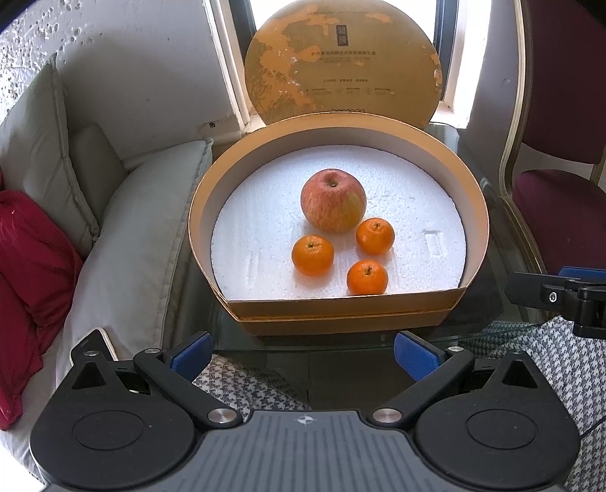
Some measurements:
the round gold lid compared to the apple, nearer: The apple.
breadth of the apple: 80 millimetres.
